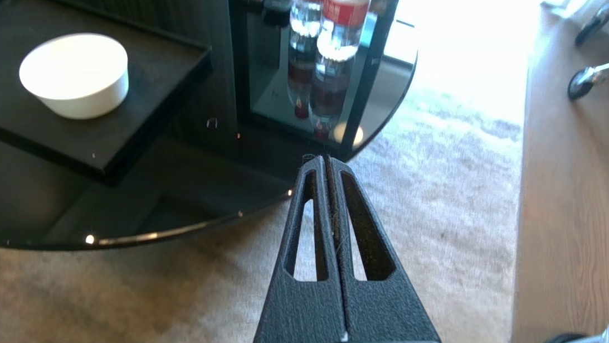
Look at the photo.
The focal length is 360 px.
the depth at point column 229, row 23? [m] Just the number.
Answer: 0.597
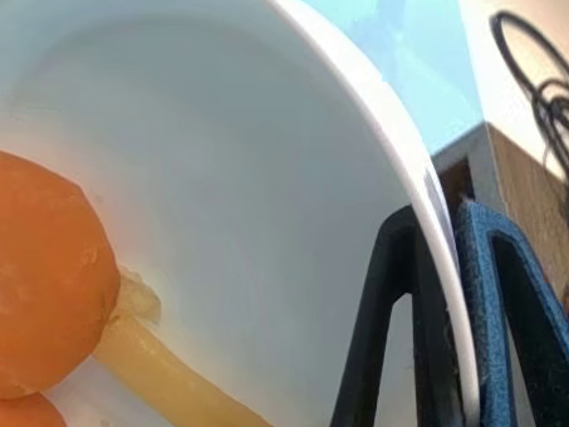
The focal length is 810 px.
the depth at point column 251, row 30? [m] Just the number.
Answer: 0.132
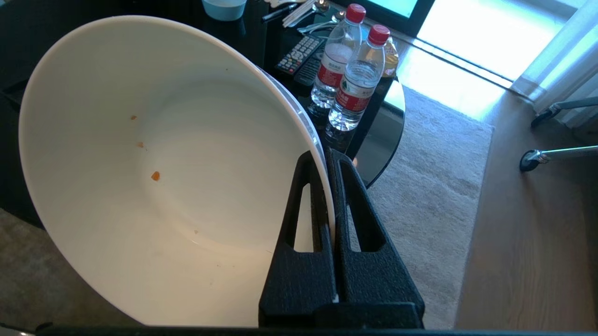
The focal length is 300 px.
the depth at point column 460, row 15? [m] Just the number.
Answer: 2.013
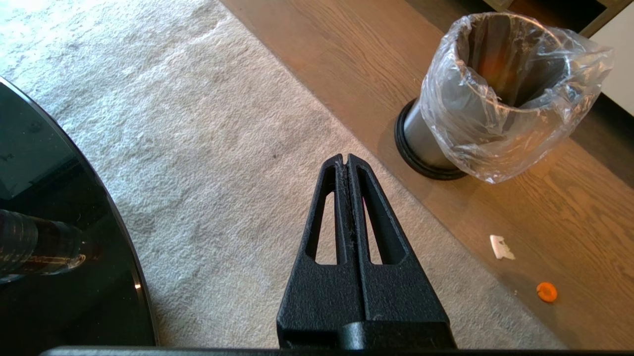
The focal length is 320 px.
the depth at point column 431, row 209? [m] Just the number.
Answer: 0.770
